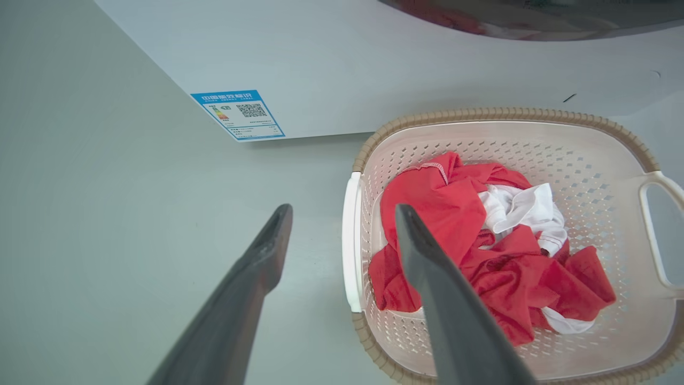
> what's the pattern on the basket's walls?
rows of small holes
> If you measured from the camera, how much farther would pixel (x=150, y=257) be than the laundry basket at (x=507, y=114)?
Roughly 14.0 cm farther from the camera.
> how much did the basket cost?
Can't tell the basket's price from this photo.
> Find the distance between the laundry basket at (x=507, y=114) and pixel (x=370, y=107).
Straight line: 14.4 cm.
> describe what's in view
A gripper's two dark fingers reach down near a white basket holding red and white cloth, next to a white appliance with a blue and white label on a plain grayish-green floor.
